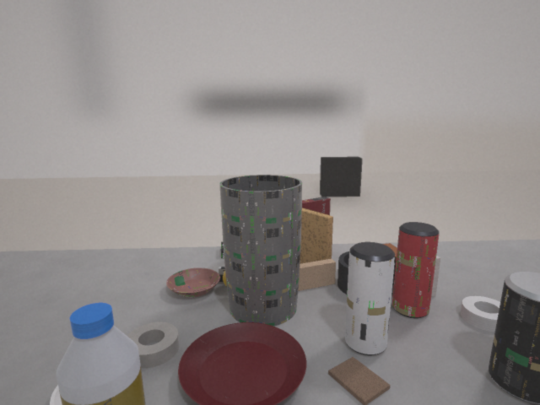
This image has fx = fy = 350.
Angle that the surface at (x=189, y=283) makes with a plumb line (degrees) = 88
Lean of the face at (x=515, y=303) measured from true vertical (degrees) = 0
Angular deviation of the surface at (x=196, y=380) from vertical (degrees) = 62
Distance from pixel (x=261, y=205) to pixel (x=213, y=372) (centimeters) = 20.4
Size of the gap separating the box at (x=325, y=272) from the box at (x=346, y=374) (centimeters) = 17.6
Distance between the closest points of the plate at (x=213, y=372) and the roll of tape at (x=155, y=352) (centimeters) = 2.1
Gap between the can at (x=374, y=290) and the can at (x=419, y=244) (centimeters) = 6.5
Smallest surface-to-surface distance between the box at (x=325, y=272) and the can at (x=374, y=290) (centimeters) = 12.8
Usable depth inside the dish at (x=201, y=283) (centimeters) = 1.5
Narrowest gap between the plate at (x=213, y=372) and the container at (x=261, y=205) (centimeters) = 1.4
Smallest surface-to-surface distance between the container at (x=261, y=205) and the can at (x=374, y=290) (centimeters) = 7.8
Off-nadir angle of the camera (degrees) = 75
